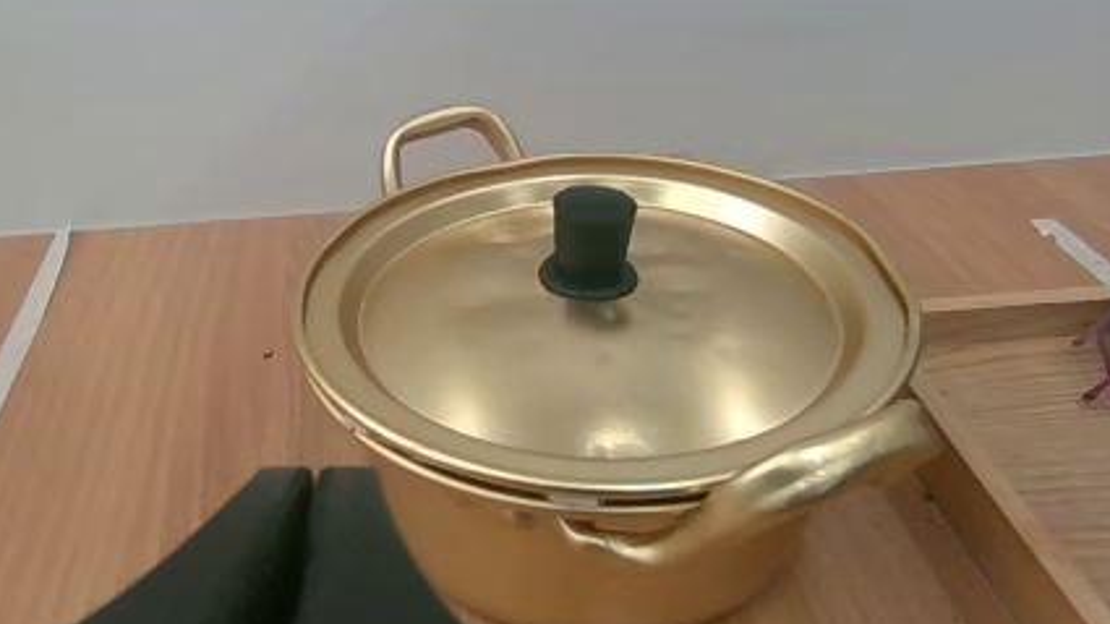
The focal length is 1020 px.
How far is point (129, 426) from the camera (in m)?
0.365
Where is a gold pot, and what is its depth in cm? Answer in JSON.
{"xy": [617, 421], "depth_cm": 23.7}
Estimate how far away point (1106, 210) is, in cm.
45.7
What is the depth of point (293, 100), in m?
0.471
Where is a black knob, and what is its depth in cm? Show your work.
Position in the image: (591, 244)
Edges: (587, 186), (587, 301)
Size in the image = 301 - 186 = 115 px
True size ≈ 3.2 cm
Distance from the camera = focal length × true size / size in the image = 1020 × 3.2 / 115 = 28.4 cm
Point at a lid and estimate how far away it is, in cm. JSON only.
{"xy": [604, 319], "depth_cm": 26.8}
